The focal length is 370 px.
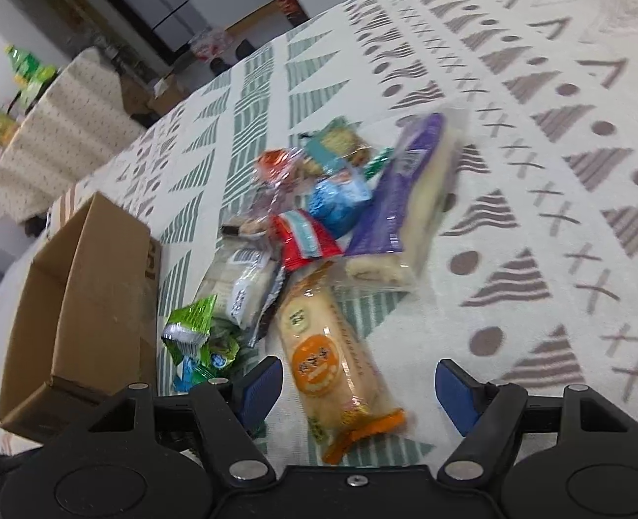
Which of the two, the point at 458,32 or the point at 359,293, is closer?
the point at 359,293

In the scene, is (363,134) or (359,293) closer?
(359,293)

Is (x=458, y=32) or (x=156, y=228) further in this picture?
(x=156, y=228)

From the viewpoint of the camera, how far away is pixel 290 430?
0.188m

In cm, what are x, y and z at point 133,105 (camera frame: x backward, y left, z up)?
(-178.7, 108.8, 88.6)

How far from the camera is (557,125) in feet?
0.616

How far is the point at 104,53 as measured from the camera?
229.6 cm

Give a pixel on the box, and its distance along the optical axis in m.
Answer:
(85, 306), 0.236 m

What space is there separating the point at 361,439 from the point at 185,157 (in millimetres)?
428

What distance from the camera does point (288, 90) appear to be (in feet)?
1.296

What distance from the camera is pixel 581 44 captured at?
202 millimetres

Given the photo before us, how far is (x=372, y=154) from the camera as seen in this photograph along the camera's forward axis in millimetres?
267

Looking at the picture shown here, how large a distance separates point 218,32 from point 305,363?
2642mm

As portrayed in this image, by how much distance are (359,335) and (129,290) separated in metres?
0.214

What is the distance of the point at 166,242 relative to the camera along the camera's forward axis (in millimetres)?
368

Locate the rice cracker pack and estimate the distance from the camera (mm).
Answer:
[331,355], 170 mm

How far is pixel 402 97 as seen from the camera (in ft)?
0.925

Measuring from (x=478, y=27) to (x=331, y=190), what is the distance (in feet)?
0.773

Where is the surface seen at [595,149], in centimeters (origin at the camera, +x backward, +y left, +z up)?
(-16.4, -16.0, 6.8)
